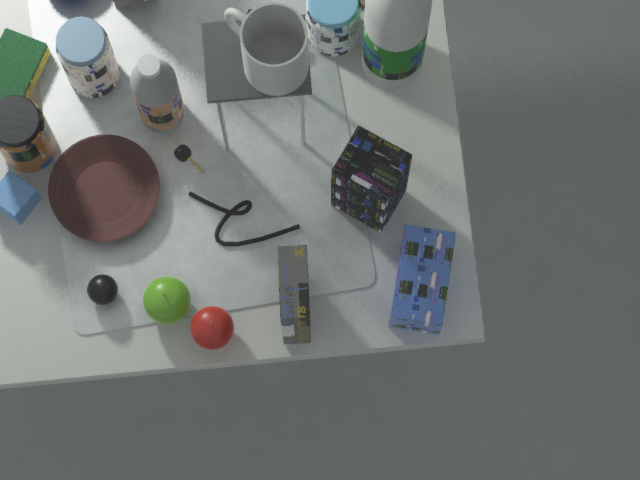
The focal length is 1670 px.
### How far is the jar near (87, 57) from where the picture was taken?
2.26 meters.

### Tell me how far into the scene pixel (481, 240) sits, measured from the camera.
3.30 meters.

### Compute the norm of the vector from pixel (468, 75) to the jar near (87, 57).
1.28 meters.

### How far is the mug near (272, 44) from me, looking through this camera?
2.15 meters.

